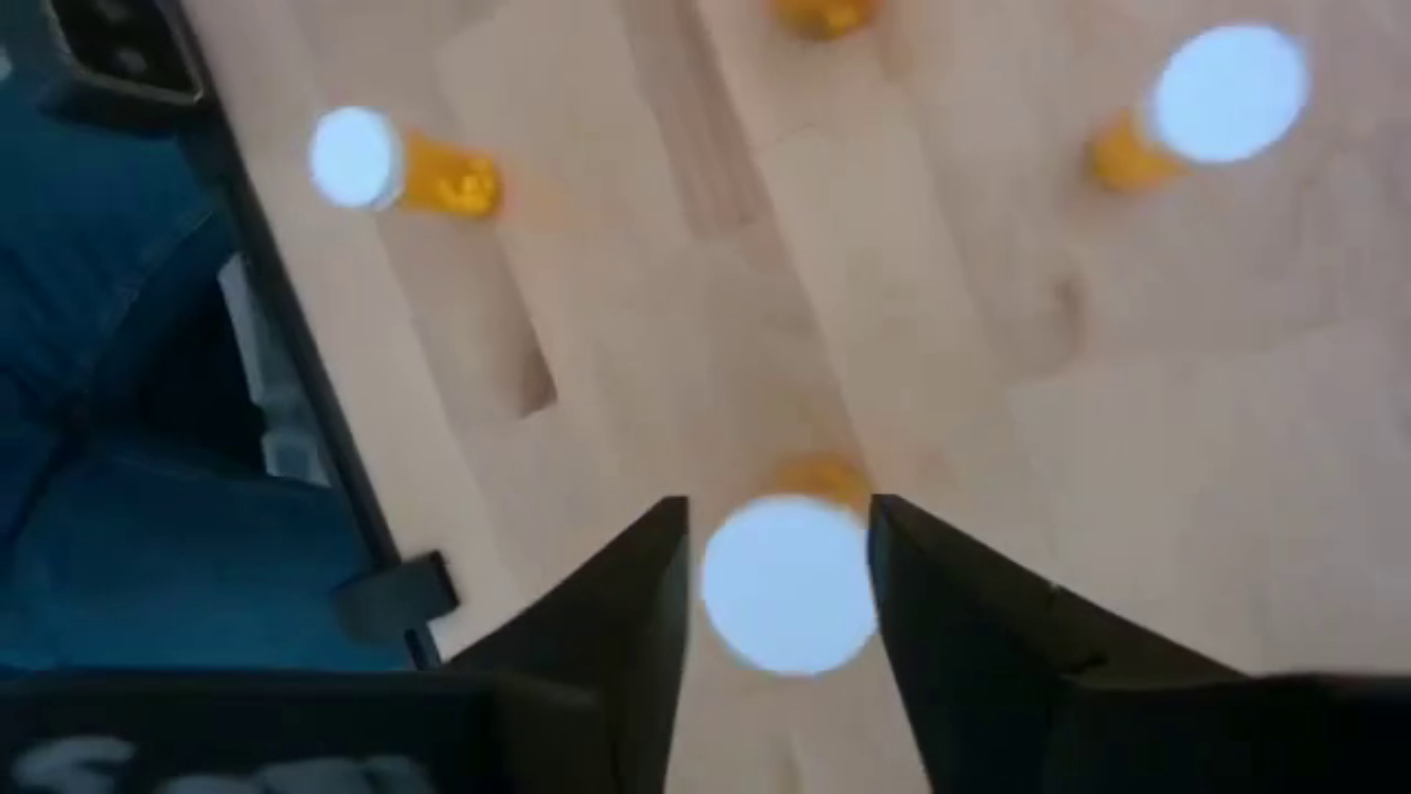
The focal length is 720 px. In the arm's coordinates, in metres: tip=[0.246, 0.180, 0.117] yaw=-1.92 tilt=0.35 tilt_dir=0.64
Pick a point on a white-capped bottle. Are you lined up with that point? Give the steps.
White-capped bottle: pixel (788, 578)
Where the gripper would land: (855, 393)
Offset right in the image ≈ -0.009 m
Offset up in the image ≈ -0.035 m
Image right, in the arm's axes = (cos(yaw), sin(yaw)) = (cos(-1.92), sin(-1.92)) = (-0.342, -0.940)
Image up, in the arm's axes = (-sin(yaw), cos(yaw)) = (0.940, -0.342)
Move = offset right × image right + offset up × image up = -0.009 × (-0.342, -0.940) + (-0.035) × (0.940, -0.342) = (-0.030, 0.020) m
New position = tip + move = (0.246, 0.180) + (-0.030, 0.020) = (0.216, 0.200) m
Length of the move = √((-0.030)² + 0.020²) = 0.036 m
Lined up (within 0.02 m)? 0.036 ≥ 0.02, so no
